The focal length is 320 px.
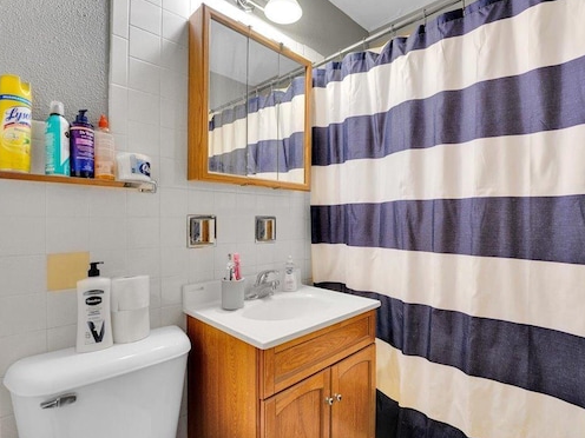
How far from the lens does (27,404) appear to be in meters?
0.76

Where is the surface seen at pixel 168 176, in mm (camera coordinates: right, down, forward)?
(-454, -158, 1148)

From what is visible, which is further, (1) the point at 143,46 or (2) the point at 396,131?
(2) the point at 396,131

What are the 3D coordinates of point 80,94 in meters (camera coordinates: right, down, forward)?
(-0.66, -0.39, 0.98)

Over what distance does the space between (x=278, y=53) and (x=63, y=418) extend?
1498 millimetres

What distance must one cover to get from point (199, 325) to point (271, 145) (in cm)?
82

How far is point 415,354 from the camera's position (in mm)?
1298

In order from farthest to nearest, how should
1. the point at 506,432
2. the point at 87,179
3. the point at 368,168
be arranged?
1. the point at 368,168
2. the point at 506,432
3. the point at 87,179

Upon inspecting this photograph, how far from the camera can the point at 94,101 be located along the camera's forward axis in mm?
1005

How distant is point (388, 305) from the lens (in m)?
1.40

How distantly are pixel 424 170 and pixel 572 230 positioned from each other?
51cm

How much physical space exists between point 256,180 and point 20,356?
93 cm

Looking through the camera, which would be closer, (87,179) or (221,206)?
(87,179)

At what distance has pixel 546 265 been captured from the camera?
100cm

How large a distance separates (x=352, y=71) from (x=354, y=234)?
79cm

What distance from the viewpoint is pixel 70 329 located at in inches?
37.1

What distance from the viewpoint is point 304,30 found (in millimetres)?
1647

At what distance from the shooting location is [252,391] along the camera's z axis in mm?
922

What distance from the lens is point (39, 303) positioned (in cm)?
90

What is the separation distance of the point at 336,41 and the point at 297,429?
1906 millimetres

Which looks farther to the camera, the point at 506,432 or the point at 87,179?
the point at 506,432

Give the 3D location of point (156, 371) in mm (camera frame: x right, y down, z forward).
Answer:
(-399, 447, 921)

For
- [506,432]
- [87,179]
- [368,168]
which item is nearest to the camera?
[87,179]
